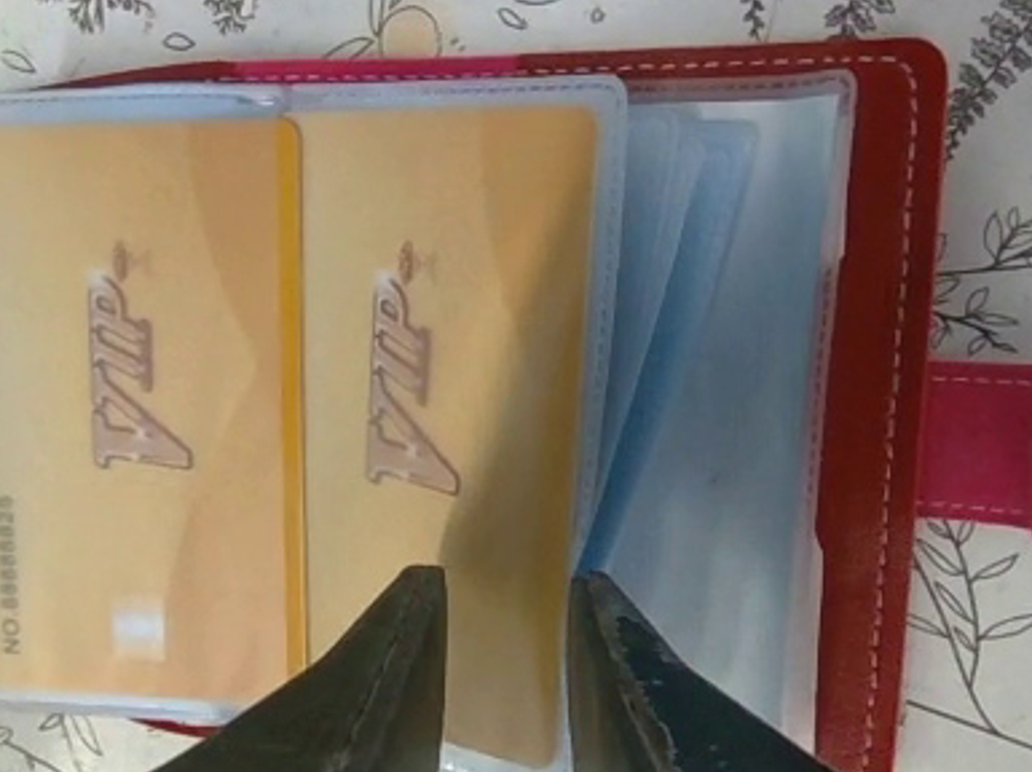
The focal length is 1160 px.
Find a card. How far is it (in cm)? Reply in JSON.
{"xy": [124, 218], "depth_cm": 16.6}
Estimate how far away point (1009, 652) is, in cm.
15.8
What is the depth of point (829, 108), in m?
0.14
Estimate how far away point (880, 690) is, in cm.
15.7
